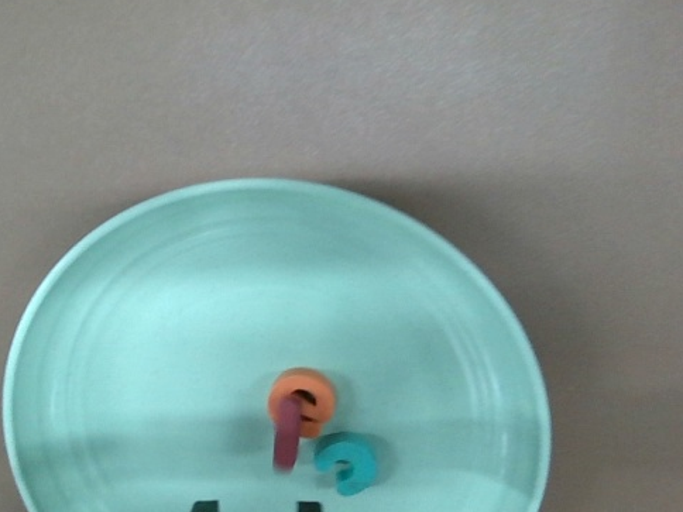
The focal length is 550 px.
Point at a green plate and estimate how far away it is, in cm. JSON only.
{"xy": [117, 336], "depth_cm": 20.6}
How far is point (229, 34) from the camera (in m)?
0.178
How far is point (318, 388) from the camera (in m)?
0.203
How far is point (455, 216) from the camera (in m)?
0.191
